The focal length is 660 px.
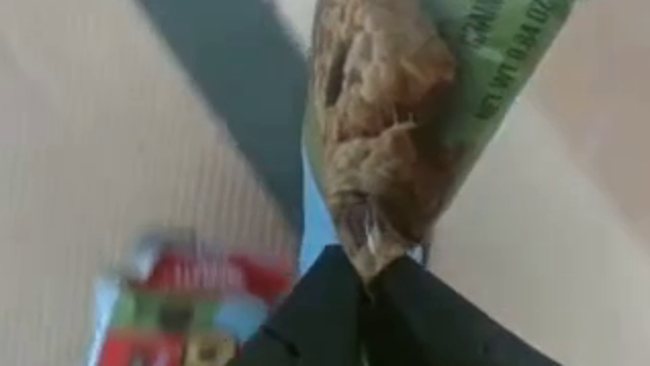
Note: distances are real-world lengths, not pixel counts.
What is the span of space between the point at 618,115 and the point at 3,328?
148mm

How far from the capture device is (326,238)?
0.104 metres

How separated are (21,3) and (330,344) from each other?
12.1 cm

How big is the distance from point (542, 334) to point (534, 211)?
1.06 inches

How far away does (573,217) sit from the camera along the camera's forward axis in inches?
5.73

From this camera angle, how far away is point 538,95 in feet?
0.473

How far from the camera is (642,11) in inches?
5.57

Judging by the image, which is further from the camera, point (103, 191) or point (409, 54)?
point (103, 191)

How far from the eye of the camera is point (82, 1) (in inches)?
5.85

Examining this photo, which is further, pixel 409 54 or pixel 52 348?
pixel 52 348

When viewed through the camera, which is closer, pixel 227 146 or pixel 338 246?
pixel 338 246

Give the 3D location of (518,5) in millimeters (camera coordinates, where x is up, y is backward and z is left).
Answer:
(23, -88, -25)

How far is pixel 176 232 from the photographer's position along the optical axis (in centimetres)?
15.1

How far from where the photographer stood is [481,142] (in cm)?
9.4

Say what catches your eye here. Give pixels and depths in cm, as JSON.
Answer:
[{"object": "granola bar", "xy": [444, 72], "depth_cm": 8.9}]

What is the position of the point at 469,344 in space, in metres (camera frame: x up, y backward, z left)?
(-0.017, -0.073, -0.015)

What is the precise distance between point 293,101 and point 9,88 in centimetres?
6.7

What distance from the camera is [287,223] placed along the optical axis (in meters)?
0.149
